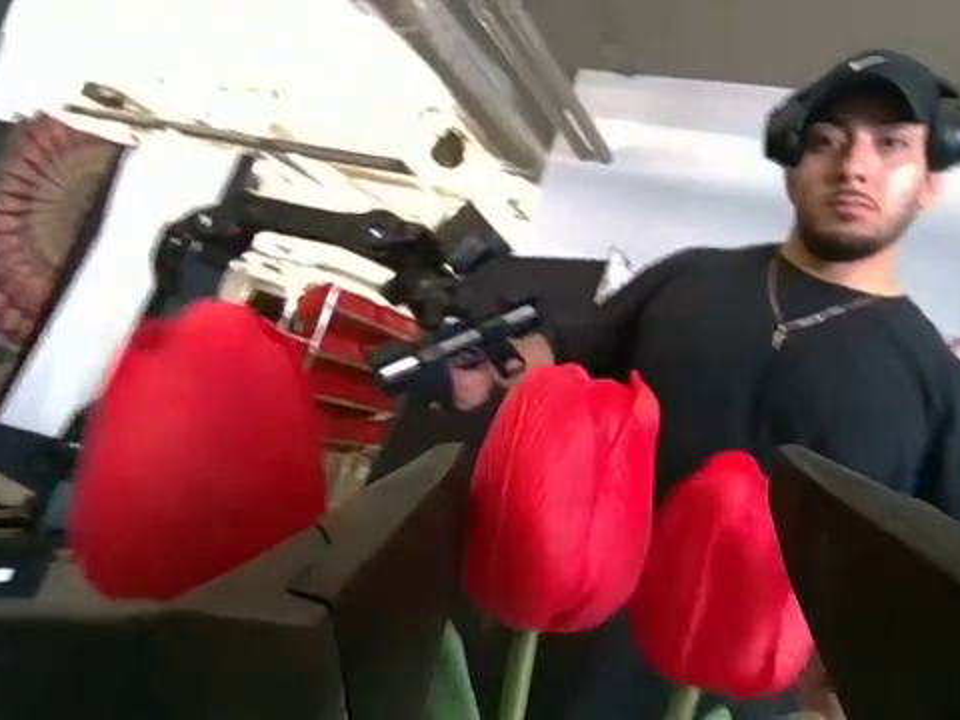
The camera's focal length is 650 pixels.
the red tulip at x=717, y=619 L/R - right
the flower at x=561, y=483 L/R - left
